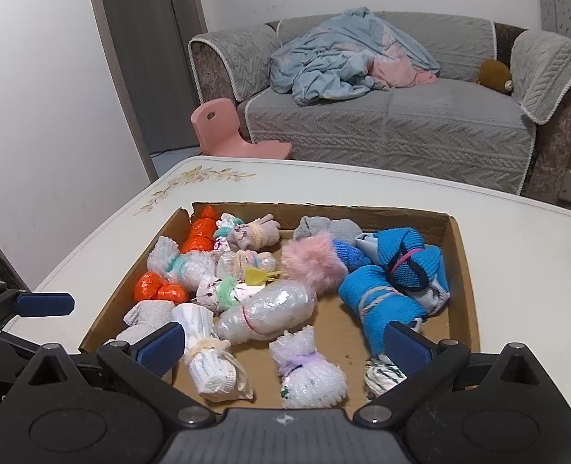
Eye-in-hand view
What's the depth to the surface at (291, 352)? 20.3 cm
How far is the surface at (367, 262) from where the picture was taken? 28.4 cm
Measure how far the surface at (231, 155) and the surface at (367, 262) are from each other. 103.2 cm
I'm wondering how far the surface at (358, 122) is from the surface at (292, 170). 69.2 cm
Quick one: the surface at (358, 122) nearer the lens than the surface at (375, 228)? no
Which is farther out, the surface at (292, 170) or the surface at (231, 155)? the surface at (231, 155)
depth from camera for the surface at (239, 313) 24.4 cm
